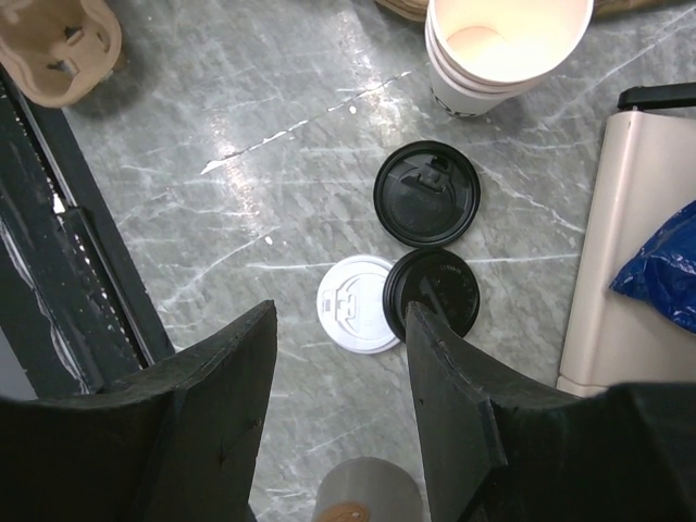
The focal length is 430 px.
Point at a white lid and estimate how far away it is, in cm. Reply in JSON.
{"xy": [349, 296], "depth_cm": 37.9}
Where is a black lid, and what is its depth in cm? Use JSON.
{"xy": [426, 185], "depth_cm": 38.1}
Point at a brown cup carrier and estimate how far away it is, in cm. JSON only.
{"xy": [59, 44], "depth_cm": 40.0}
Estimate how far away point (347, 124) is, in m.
0.39
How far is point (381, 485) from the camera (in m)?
0.38
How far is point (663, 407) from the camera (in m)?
0.03
